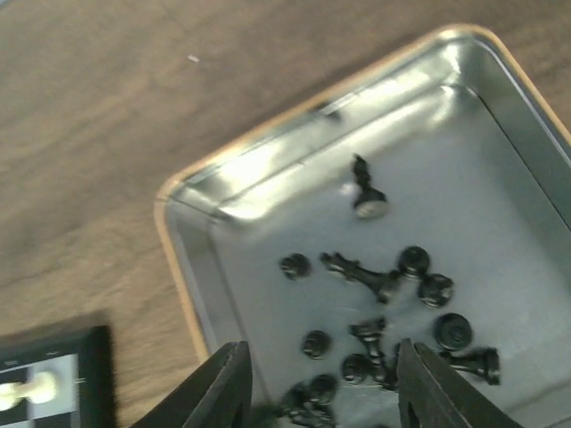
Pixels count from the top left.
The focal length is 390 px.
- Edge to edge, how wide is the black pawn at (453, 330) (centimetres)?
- around 1.8cm
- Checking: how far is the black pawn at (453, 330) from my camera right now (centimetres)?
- around 19.3cm
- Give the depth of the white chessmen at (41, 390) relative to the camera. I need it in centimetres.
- around 23.2cm
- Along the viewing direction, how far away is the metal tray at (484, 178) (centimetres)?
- around 21.2cm
